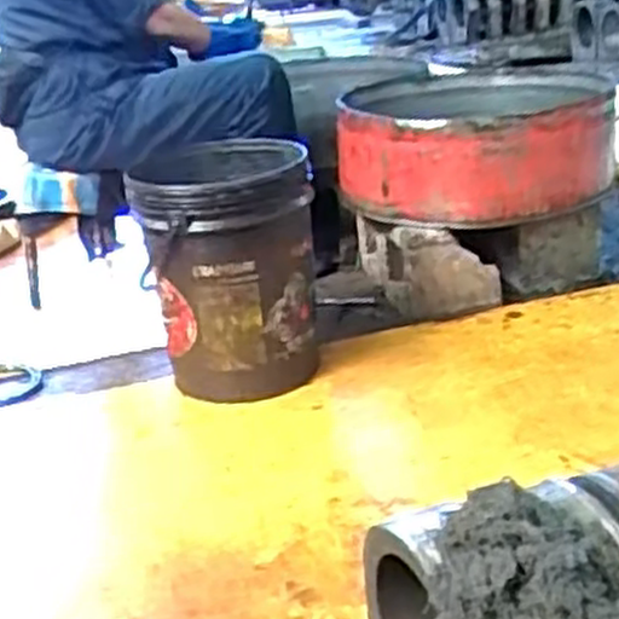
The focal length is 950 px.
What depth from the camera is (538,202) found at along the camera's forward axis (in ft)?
5.88

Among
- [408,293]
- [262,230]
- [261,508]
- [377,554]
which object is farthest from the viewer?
[408,293]

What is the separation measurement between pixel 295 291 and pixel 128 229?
43.91 inches

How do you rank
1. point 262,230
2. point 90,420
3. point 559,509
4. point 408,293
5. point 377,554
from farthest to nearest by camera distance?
point 408,293 > point 90,420 > point 262,230 > point 377,554 > point 559,509

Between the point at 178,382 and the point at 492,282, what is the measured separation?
640 mm

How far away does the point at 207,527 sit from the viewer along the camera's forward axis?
53.16 inches

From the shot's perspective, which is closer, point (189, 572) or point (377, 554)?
point (377, 554)

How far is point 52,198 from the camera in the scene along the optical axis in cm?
210.8

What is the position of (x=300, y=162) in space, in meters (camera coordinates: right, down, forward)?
(-0.014, -0.235, 1.540)

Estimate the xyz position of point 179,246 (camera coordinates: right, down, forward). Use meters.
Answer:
(-0.205, -0.100, 1.517)

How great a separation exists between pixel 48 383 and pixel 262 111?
69.0 cm

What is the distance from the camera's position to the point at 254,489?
4.595ft

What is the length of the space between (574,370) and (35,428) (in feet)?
3.15

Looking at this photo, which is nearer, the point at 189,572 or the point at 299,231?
the point at 189,572

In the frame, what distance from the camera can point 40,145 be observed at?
211.3cm

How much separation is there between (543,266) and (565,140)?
1.111 ft

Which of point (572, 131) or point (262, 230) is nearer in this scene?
point (262, 230)

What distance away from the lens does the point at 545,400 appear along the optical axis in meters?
1.55

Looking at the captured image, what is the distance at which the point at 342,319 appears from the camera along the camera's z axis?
195.6cm

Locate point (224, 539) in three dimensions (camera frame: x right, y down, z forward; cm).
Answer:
(-11.8, 31.8, 130.3)

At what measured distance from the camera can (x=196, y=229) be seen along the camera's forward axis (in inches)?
58.74

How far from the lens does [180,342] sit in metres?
1.65

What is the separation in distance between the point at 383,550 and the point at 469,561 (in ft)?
0.54
